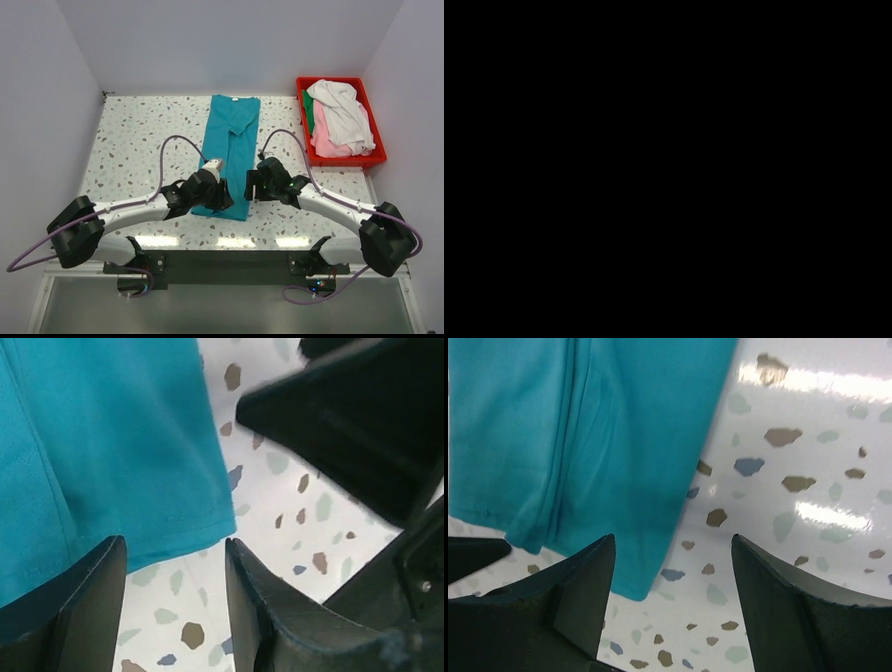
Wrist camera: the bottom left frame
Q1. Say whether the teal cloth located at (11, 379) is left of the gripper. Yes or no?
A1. yes

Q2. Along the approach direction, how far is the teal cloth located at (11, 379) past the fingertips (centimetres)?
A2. 6.8 cm

